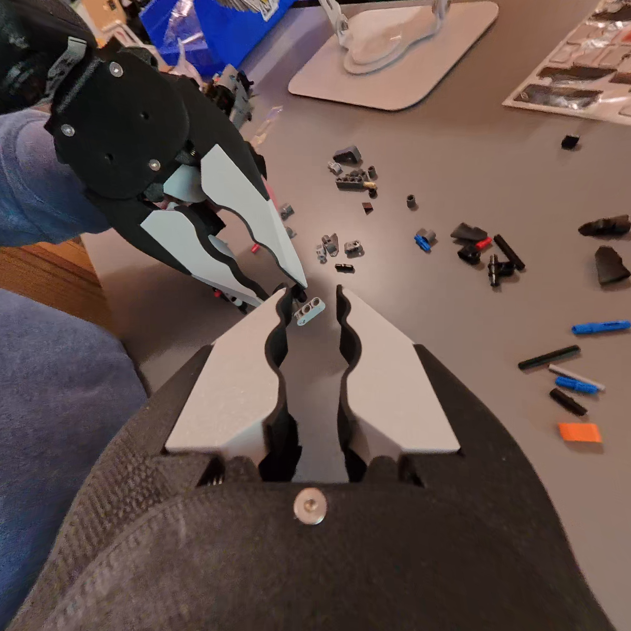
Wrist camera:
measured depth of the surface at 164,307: 0.315 m
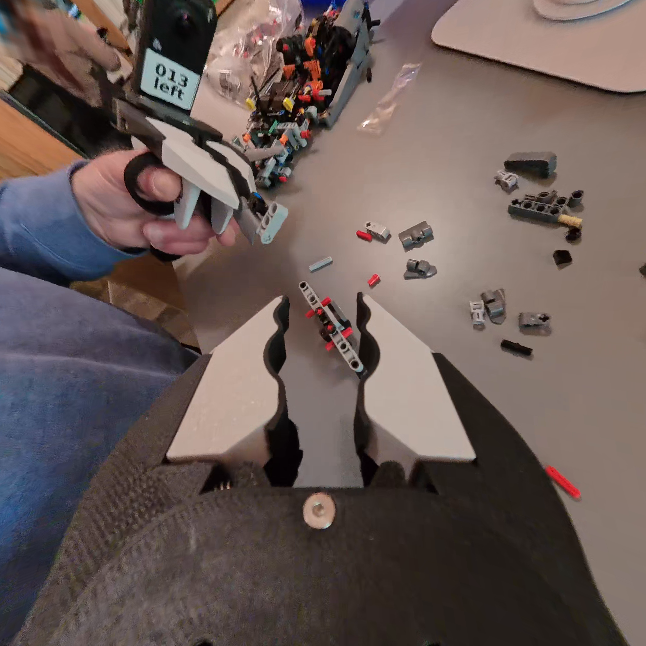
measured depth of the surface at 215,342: 0.280 m
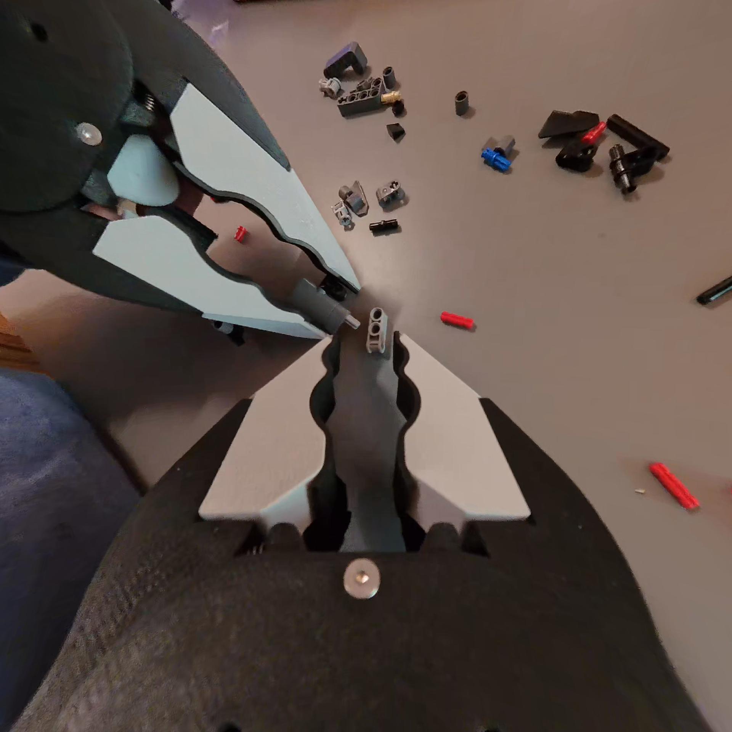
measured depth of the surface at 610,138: 0.145 m
